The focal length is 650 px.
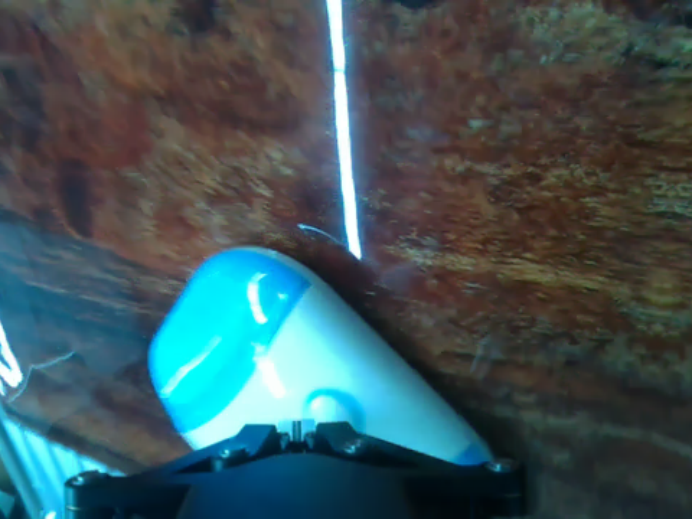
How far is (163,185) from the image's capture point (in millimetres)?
307

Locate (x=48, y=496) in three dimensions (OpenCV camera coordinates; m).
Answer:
(-0.298, 0.237, 0.641)

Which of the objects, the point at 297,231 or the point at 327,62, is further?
the point at 297,231

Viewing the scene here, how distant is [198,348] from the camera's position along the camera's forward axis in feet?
1.024

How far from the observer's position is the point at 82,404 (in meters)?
0.483

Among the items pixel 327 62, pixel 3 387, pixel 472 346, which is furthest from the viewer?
pixel 3 387

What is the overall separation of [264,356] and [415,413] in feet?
0.227

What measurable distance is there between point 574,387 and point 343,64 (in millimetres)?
142

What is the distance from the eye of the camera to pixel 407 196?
0.238m

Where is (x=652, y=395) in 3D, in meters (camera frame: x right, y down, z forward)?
(0.103, 0.046, 0.228)

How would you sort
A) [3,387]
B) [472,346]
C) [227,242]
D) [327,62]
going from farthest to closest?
[3,387] → [227,242] → [472,346] → [327,62]

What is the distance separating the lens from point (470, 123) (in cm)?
21.1

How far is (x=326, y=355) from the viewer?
0.269 m

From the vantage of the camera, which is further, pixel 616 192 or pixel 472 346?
pixel 472 346

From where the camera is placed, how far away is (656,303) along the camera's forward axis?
0.210 meters

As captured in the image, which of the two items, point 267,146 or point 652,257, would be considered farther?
point 267,146

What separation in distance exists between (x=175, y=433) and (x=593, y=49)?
13.74 inches

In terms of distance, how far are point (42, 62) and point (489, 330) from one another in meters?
0.243

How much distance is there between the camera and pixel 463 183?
0.224 meters

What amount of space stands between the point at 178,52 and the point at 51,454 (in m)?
0.452

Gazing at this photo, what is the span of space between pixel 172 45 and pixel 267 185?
2.68 inches

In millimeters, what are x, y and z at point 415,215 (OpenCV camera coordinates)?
(26, -16, 241)

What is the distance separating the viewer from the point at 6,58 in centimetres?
32.3
